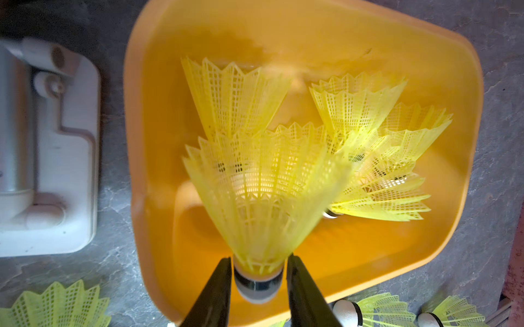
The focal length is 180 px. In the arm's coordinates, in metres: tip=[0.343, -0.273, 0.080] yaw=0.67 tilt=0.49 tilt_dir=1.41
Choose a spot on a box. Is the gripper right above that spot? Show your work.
Box: at (368, 246)
Going straight down, the gripper lands at: (259, 266)
Gap right in the picture ≈ 0.113 m
Gap up in the picture ≈ -0.030 m, after correcting for the viewing angle (in raw pixels, the point is above the landing spot)
Picture right, in the arm's axes = (cos(yaw), sin(yaw)) = (cos(0.67), sin(0.67)) = (0.784, 0.621)
Picture up, in the arm's axes = (-sin(yaw), cos(yaw)) = (-0.621, 0.784)
Move = gap right × picture right + gap up × picture up = 0.113 × (0.784, 0.621) + (-0.030) × (-0.621, 0.784) = (0.107, 0.047) m
Target = tip + move = (0.343, -0.273) + (0.107, 0.047) = (0.450, -0.226) m
Length of the move = √(0.107² + 0.047²) = 0.117 m
Lined up (within 0.02 m)? 0.117 ≥ 0.02, so no
